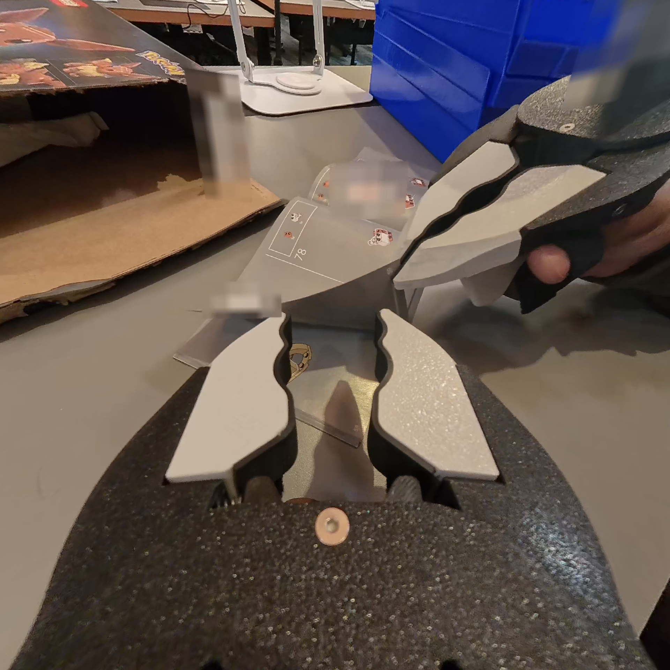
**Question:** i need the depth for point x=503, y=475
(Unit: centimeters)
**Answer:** Around 6.2 centimeters.

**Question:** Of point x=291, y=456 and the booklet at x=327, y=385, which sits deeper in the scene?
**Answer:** The booklet at x=327, y=385.

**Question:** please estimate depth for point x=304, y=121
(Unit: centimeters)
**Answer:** Around 39.6 centimeters.

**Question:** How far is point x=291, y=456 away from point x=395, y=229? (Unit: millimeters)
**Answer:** Around 229 millimeters.

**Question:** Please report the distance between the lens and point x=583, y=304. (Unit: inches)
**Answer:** Around 10.2 inches.

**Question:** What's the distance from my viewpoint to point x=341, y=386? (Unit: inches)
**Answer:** Around 7.1 inches.

